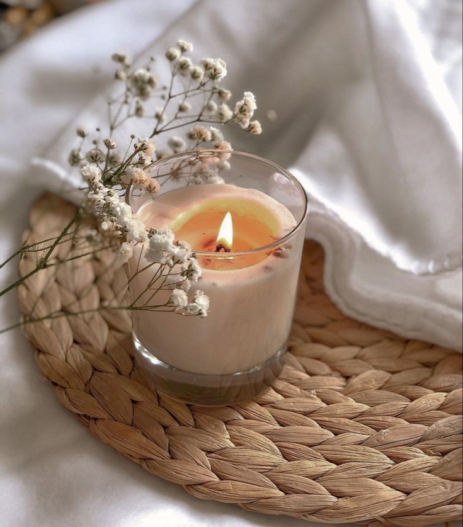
The real-world distance between the glass candle holder at (226, 275) and the spot at (420, 269) is approximately 14.3 centimetres.
The real-world distance between the spot at (314, 449) and the spot at (14, 141) is approximately 26.4 centimetres.
Between the spot at (420, 269) and the glass candle holder, the one that lies farther from the camera is the spot at (420, 269).
In this photo, of the spot at (314, 449) and the spot at (14, 141), the more distant one is the spot at (14, 141).
The range from the camera to the spot at (387, 107) is 56.1 centimetres.
